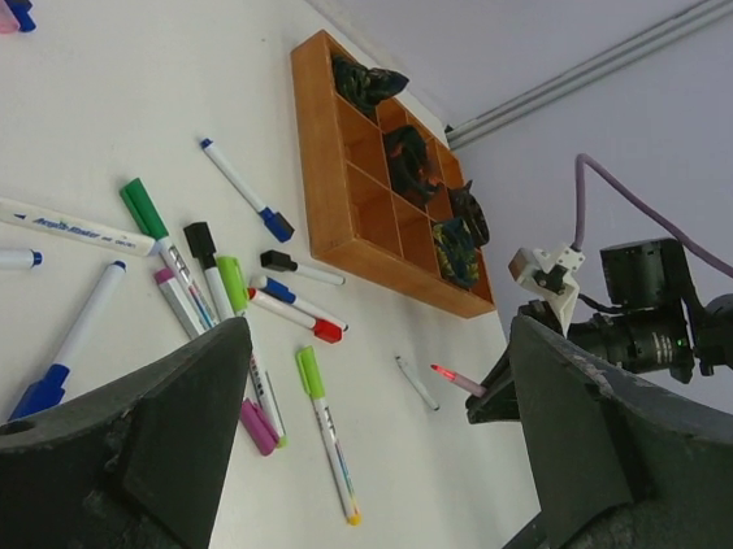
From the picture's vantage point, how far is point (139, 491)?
0.273 feet

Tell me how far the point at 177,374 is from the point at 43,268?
0.696 ft

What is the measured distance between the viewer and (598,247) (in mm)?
850

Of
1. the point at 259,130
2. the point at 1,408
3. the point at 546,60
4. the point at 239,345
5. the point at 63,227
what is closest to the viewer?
the point at 239,345

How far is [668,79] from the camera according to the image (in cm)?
82.1

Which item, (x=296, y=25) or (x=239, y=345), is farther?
(x=296, y=25)

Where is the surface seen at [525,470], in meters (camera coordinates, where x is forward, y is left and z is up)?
(0.734, -0.232, -0.285)

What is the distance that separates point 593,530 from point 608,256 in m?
0.411

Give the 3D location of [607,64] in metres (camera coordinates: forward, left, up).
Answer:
(0.864, -0.426, 0.372)

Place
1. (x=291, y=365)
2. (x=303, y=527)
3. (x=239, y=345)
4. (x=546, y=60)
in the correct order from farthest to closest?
1. (x=546, y=60)
2. (x=291, y=365)
3. (x=303, y=527)
4. (x=239, y=345)

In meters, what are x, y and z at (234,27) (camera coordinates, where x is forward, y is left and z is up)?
(0.489, 0.128, 0.240)

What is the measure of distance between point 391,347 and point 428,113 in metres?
0.550

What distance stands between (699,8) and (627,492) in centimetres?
98.9

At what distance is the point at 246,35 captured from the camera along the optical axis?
50.0cm

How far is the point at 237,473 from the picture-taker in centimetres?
32.2

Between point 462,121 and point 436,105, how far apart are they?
89mm

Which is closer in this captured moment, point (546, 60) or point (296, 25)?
point (296, 25)

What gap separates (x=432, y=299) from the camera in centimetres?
62.6

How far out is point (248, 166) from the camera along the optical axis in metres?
0.436

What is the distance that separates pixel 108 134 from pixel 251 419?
206 mm

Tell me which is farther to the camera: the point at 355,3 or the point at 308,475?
the point at 355,3

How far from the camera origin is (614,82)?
87.1cm

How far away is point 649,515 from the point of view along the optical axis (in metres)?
0.070
